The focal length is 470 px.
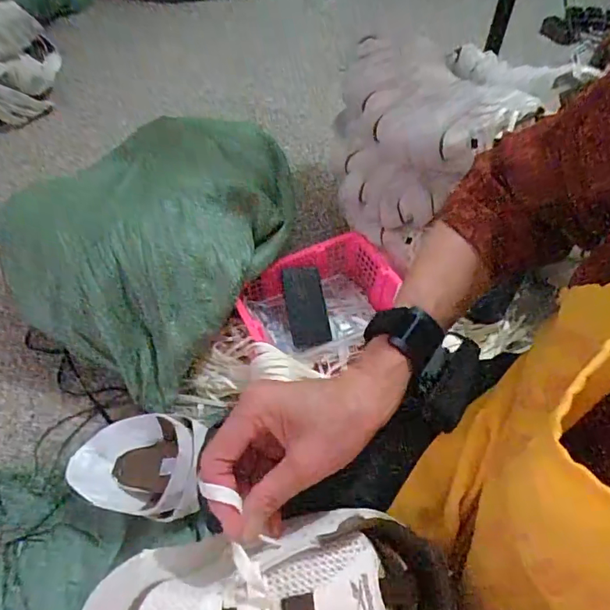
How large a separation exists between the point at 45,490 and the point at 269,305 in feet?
1.67

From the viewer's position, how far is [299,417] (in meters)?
0.30

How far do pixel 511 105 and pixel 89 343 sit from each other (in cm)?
82.5

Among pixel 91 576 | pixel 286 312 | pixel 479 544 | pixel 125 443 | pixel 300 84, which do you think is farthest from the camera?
pixel 300 84

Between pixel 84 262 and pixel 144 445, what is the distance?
1.097 ft

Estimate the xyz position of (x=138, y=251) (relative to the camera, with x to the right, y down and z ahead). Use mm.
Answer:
(-295, -95, 826)

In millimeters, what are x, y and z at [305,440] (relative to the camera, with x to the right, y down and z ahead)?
(1, 87, 298)

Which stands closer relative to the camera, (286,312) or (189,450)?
(189,450)

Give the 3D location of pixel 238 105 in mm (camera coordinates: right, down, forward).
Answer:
(-229, -688, 1602)

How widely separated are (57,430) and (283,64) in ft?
3.88

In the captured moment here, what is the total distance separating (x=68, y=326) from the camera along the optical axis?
2.723ft

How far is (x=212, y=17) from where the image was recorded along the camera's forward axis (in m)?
1.16

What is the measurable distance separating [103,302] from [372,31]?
130.3 cm

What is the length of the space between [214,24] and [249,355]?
879 millimetres

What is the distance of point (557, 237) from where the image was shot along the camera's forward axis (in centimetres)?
33.5

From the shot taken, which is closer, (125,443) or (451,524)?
(451,524)

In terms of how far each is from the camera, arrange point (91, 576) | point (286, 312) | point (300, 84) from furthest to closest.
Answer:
1. point (300, 84)
2. point (286, 312)
3. point (91, 576)

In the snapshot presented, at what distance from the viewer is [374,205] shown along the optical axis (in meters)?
0.96

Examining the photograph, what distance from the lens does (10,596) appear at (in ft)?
2.25

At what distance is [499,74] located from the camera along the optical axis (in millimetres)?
861

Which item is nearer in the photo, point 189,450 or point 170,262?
point 189,450

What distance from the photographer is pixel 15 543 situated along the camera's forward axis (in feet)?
2.36

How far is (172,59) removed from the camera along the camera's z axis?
47.94 inches
